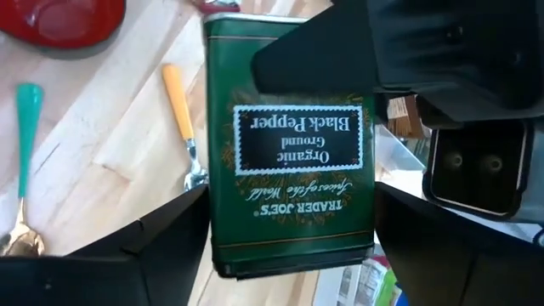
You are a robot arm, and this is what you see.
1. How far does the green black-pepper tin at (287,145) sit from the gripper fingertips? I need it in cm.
3.0 cm
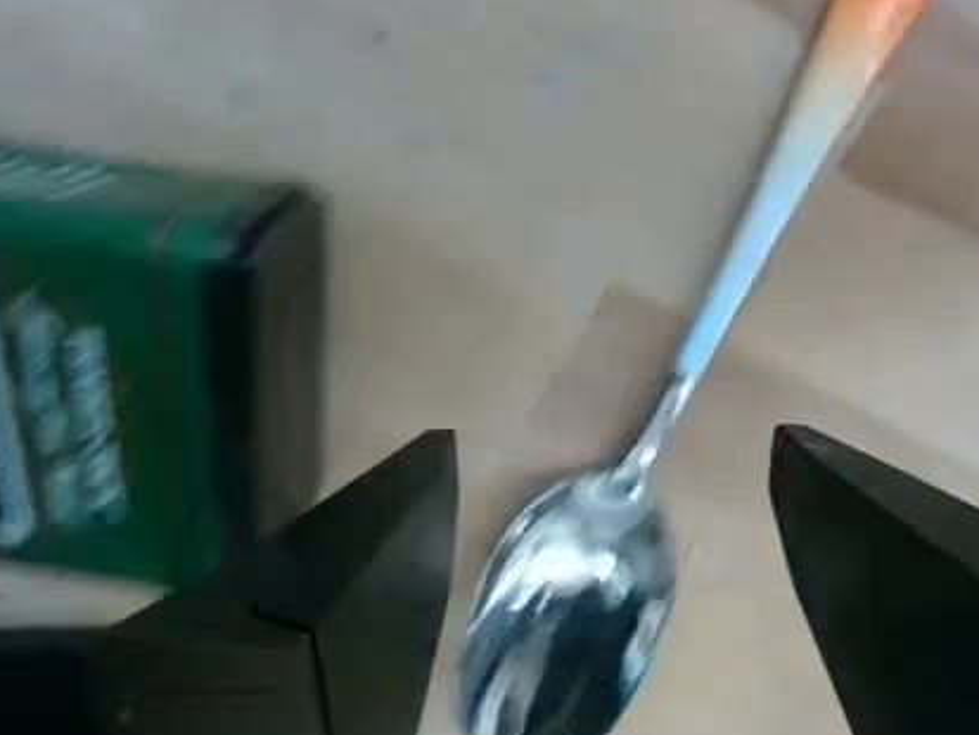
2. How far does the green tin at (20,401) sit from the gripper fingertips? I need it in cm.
8.1 cm
